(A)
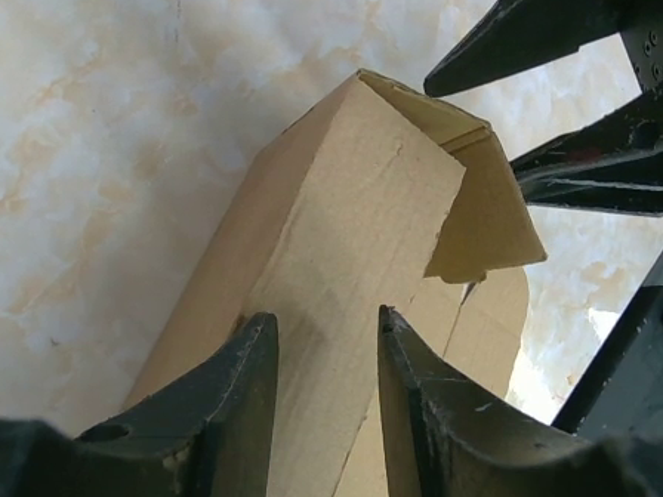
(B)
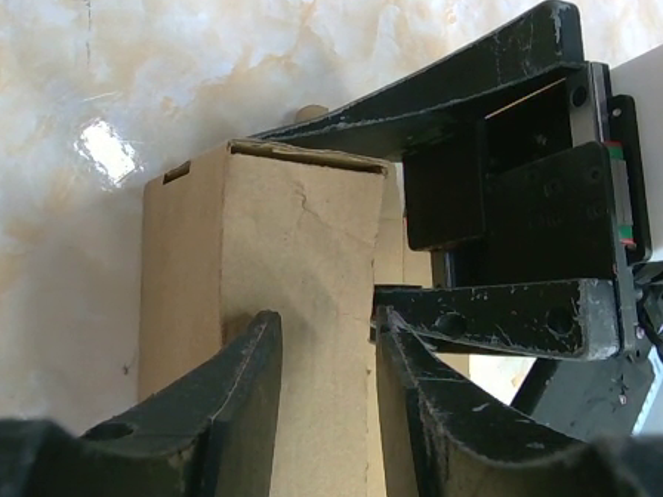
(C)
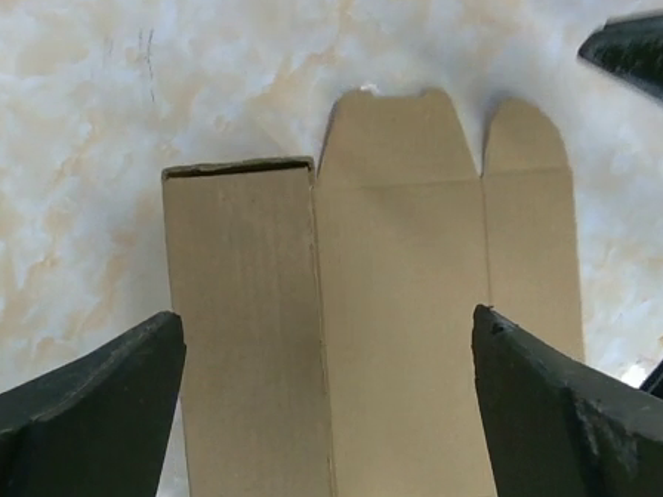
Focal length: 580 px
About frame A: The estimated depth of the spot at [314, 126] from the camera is 18.1 centimetres.
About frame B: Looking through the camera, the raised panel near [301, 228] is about 15.6 centimetres away.
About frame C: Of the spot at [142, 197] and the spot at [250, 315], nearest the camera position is the spot at [250, 315].
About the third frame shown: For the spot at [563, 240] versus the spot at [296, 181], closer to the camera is the spot at [296, 181].
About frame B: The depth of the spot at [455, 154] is 21.4 centimetres.
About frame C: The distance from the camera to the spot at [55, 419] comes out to 8.0 centimetres.
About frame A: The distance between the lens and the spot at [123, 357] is 21.5 centimetres.
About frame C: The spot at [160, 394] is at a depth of 12.8 centimetres.
